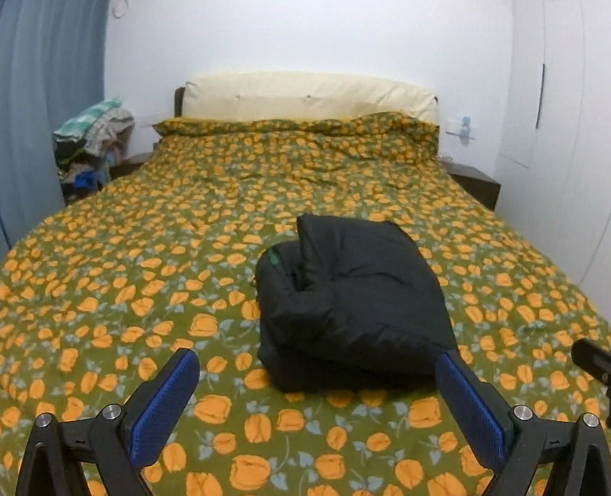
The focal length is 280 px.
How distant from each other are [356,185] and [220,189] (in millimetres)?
541

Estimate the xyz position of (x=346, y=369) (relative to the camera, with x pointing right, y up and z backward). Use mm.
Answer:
(50, -150, -325)

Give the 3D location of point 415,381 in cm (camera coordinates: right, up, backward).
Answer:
(15.6, -18.8, -35.0)

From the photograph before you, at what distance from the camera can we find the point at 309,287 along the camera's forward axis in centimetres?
33.7

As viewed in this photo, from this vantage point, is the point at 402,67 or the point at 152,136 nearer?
the point at 402,67

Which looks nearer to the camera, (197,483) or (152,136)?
(197,483)

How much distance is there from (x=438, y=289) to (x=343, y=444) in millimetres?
273

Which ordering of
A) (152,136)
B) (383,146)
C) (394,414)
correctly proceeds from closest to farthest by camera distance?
(394,414), (383,146), (152,136)

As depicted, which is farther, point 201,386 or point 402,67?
point 402,67

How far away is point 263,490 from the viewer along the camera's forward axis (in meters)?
0.223

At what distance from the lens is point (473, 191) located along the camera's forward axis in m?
1.567

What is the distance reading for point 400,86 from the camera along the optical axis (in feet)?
4.951

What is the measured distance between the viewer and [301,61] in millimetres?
1551

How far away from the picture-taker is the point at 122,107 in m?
1.675

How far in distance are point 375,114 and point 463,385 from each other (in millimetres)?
1690

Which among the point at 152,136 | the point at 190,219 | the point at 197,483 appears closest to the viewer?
the point at 197,483

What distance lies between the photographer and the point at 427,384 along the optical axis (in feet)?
1.126

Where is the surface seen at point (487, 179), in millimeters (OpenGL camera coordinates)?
(1208, 489, -1584)

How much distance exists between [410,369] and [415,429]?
86 mm

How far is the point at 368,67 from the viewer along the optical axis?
5.106ft

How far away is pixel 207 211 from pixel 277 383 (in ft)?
2.134

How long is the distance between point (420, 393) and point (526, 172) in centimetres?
190.9

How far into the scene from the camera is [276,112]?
153.1cm
